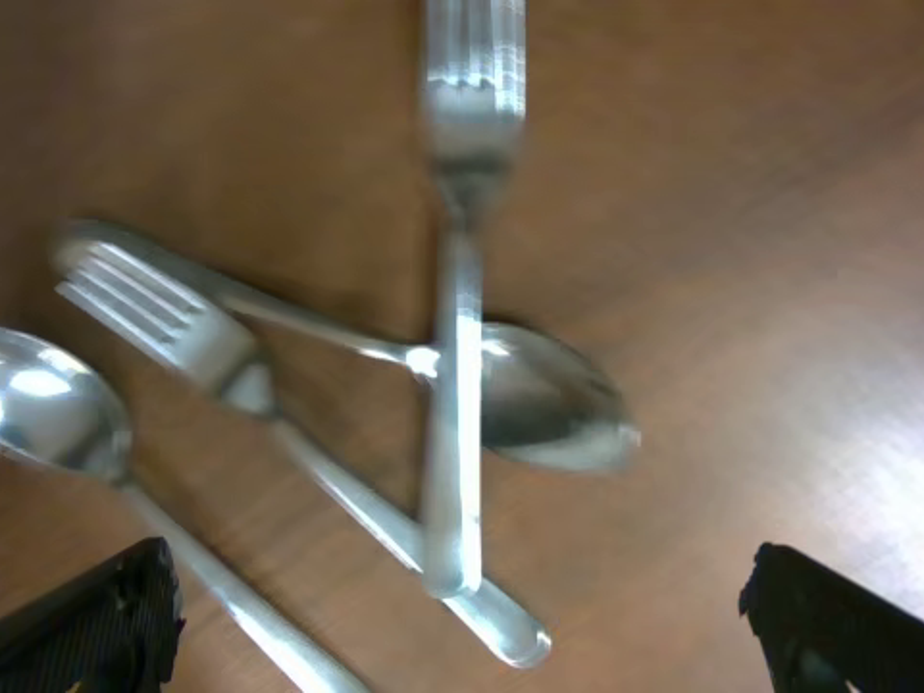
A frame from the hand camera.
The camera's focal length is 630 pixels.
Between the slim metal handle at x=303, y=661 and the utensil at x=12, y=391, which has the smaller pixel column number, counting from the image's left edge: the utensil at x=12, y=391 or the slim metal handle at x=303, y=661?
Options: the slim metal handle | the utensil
the utensil
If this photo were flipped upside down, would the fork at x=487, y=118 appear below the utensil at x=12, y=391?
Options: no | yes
yes
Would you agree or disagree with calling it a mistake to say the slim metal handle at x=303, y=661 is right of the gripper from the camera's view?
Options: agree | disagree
agree
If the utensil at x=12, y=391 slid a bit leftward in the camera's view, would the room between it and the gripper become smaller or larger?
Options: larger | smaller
larger
